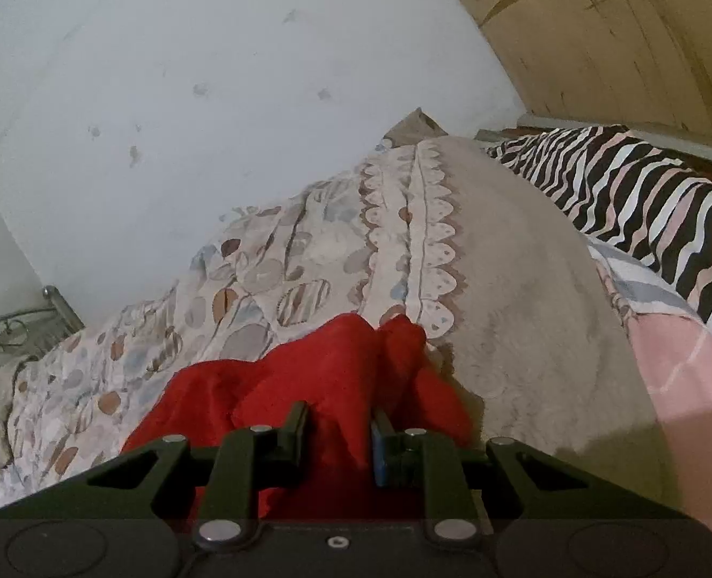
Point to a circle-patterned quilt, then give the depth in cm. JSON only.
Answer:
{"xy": [227, 292], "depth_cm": 59.3}

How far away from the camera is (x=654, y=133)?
52.9 centimetres

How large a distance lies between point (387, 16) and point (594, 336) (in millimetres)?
1333

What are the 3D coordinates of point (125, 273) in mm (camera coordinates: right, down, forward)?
(-1048, -85, 1616)

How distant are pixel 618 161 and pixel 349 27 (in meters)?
1.15

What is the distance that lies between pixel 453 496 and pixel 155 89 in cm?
166.7

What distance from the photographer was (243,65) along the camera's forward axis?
1.24 metres

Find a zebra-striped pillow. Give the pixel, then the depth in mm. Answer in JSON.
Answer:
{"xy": [656, 201], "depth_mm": 278}

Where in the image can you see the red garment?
(329,372)

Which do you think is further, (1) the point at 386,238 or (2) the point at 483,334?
(1) the point at 386,238

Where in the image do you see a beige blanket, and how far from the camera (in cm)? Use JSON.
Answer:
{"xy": [522, 292], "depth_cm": 27.5}

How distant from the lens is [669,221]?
0.824ft

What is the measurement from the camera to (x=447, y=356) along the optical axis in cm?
24.7

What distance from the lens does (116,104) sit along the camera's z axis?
1303 millimetres

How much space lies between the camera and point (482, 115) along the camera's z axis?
124.9cm

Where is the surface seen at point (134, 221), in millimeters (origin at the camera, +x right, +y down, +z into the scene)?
(-936, -304, 1508)

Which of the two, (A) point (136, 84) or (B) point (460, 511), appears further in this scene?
(A) point (136, 84)

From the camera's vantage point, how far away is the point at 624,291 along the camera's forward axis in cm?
23.7

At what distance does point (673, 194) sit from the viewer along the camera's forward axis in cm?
26.2

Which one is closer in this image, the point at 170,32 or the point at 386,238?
the point at 386,238

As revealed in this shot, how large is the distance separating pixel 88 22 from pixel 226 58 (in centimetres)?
74.4
